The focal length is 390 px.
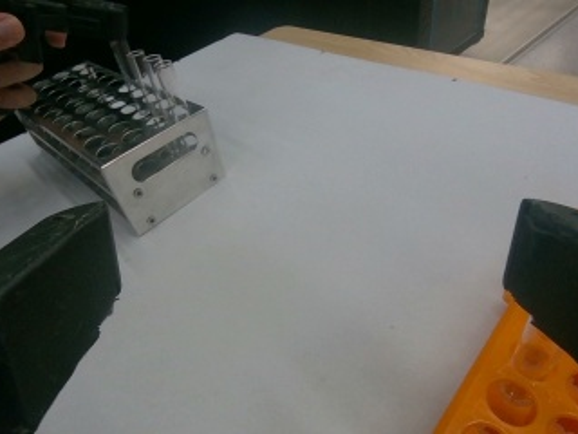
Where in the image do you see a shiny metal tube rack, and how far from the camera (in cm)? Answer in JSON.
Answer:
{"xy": [134, 154], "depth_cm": 29.9}

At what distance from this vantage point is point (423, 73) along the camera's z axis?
0.47 m

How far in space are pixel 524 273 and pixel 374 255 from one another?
20.3 cm

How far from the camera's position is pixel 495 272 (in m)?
0.26

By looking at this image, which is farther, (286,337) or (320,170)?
(320,170)

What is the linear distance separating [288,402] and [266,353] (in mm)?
32

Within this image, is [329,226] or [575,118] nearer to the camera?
[329,226]

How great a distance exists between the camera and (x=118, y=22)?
0.32 metres

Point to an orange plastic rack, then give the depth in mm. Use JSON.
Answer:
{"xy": [560, 380], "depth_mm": 160}

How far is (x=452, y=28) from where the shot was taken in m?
1.71

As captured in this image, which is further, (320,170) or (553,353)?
(320,170)

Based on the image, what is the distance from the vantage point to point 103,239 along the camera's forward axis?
0.08m

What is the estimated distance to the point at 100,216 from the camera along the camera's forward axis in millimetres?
79

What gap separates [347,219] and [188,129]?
151 millimetres

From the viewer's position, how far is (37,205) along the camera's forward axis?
387 mm

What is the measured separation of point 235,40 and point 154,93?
0.35 metres

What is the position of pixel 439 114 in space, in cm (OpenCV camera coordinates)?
(15.4, -10.4, 40.1)

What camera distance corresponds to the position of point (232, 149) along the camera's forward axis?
0.41m

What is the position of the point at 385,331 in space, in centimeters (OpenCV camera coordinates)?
(5.9, 7.0, 23.8)
